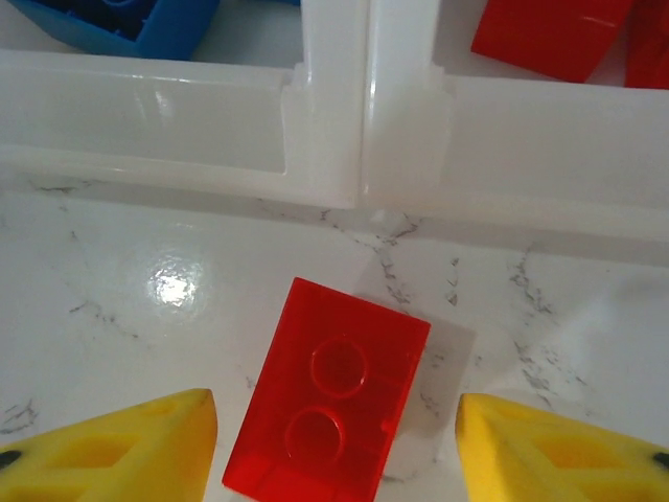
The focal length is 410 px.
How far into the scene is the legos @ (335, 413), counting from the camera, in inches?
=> 3.5 inches
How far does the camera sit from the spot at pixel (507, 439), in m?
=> 0.069 meters
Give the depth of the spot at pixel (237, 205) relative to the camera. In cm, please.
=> 12.3 centimeters
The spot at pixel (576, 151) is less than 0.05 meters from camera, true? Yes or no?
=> no
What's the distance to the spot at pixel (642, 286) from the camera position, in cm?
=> 10.5 centimeters
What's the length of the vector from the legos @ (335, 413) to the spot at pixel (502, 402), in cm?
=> 3.5 centimeters
